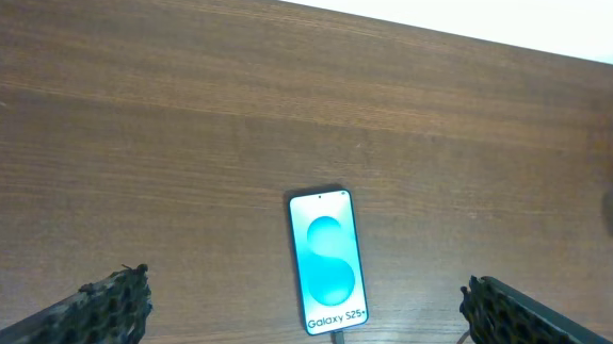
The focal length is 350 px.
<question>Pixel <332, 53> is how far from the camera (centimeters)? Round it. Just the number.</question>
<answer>43</answer>
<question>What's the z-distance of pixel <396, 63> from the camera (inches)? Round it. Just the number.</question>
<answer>18</answer>
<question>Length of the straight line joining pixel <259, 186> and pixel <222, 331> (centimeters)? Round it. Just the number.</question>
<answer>16</answer>
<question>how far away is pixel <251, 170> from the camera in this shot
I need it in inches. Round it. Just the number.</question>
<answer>16</answer>
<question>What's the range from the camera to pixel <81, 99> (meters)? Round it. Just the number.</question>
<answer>0.36</answer>
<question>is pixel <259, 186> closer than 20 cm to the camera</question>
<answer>no</answer>
